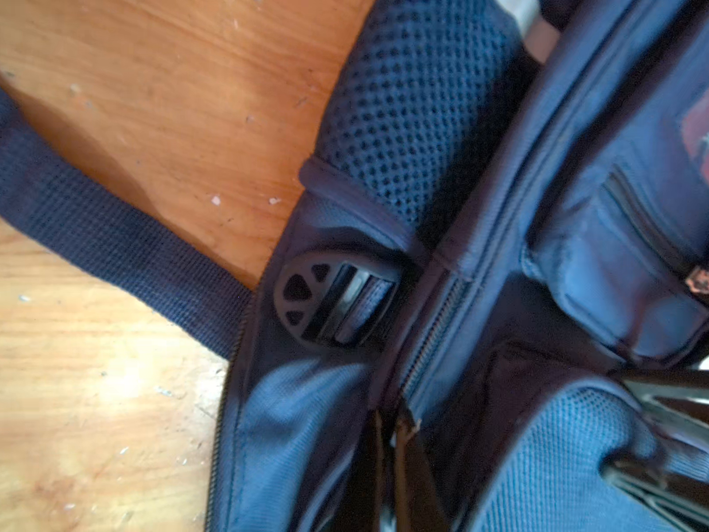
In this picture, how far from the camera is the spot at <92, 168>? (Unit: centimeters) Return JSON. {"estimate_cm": 9.7}
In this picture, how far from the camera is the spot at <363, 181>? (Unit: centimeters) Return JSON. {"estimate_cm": 8.0}
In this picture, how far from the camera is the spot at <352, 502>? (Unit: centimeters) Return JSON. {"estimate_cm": 6.4}
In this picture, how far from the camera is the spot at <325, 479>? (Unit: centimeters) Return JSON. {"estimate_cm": 11.4}
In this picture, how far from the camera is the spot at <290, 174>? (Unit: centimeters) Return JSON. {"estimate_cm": 11.3}
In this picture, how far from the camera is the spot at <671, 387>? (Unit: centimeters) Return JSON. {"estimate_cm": 9.7}
